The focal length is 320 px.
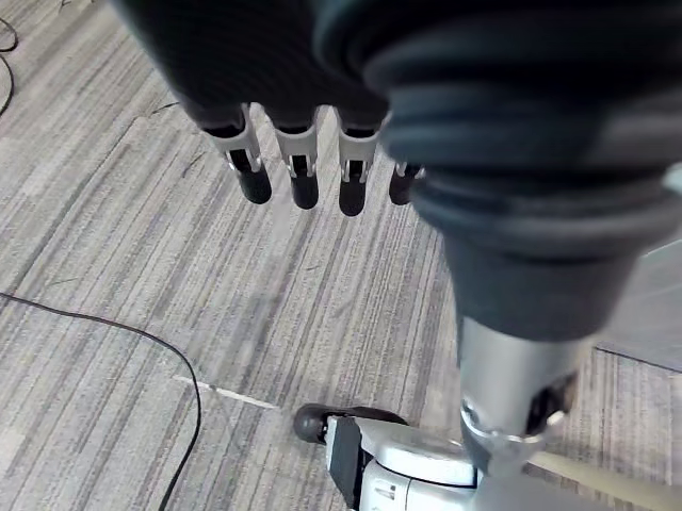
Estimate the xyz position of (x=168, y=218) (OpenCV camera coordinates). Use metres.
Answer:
(-0.345, -0.090, 0.620)

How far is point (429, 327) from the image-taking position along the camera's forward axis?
22.07 inches

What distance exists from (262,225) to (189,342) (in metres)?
0.242

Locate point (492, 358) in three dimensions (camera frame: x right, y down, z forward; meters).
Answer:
(0.034, 0.022, 0.077)

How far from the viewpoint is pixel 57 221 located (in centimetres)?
60.9

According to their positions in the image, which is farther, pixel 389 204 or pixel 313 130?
pixel 389 204

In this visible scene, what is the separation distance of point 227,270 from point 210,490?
13.26 inches

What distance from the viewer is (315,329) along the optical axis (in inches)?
21.67

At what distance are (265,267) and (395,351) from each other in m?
0.274

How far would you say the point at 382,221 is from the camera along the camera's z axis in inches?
24.94

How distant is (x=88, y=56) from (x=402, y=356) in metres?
0.973

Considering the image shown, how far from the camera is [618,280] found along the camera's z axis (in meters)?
0.060

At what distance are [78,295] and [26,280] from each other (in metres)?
0.103

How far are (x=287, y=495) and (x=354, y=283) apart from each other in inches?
13.24

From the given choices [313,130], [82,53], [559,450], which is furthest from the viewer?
[82,53]

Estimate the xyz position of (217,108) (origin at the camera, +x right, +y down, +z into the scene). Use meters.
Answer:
(-0.031, -0.038, 0.077)

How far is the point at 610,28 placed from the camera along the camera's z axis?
4.6 cm

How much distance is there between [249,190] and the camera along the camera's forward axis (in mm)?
169

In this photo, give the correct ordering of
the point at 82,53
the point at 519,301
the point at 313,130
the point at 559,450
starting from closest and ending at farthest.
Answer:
1. the point at 519,301
2. the point at 313,130
3. the point at 559,450
4. the point at 82,53

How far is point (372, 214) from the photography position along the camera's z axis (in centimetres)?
63.9

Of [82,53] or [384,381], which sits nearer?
[384,381]

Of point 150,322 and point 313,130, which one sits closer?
point 313,130

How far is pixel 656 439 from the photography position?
0.521 m
